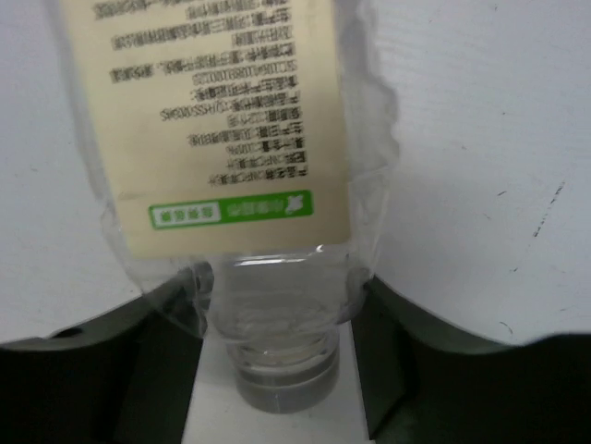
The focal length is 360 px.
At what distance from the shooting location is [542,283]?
0.535 feet

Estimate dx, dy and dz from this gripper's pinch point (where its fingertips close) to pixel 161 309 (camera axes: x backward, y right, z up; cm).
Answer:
(5.6, -2.9, -0.5)

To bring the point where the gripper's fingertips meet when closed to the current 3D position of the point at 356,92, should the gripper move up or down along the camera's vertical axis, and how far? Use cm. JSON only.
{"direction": "up", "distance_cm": 7.0}

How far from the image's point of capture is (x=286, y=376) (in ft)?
0.461

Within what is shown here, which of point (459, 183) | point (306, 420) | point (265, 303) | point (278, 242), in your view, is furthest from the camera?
point (306, 420)

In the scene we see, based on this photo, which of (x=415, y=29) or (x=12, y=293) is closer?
(x=415, y=29)

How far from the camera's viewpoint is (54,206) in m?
0.158

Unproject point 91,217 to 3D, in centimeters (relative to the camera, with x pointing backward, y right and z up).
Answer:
(-15.9, -9.0, 0.4)

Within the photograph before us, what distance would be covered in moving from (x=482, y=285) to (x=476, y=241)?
2.1cm

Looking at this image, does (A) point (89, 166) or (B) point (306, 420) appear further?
(B) point (306, 420)

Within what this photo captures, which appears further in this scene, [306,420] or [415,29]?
[306,420]

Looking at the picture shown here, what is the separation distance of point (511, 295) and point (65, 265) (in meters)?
0.206

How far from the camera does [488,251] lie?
0.523 feet

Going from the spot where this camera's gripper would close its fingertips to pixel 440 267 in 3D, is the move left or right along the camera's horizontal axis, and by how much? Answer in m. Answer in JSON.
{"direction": "right", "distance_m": 0.071}

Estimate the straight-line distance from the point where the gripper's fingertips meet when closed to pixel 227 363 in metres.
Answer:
0.064

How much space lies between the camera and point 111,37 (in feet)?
0.219

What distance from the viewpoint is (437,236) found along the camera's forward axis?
0.158 m

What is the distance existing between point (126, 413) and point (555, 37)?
18.4cm

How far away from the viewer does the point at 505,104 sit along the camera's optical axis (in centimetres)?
14.3

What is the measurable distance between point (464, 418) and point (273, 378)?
0.101m

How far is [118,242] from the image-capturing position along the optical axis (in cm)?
16.1

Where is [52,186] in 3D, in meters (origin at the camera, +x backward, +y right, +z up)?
(-0.155, -0.106, 0.018)

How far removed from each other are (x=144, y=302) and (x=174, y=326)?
0.011 m

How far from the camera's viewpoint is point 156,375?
0.289 feet

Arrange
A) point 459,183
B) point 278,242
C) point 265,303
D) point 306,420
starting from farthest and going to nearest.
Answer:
point 306,420 → point 459,183 → point 265,303 → point 278,242

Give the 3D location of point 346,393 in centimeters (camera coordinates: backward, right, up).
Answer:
(-18.2, 2.6, -8.4)

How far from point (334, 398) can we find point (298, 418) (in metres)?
0.022
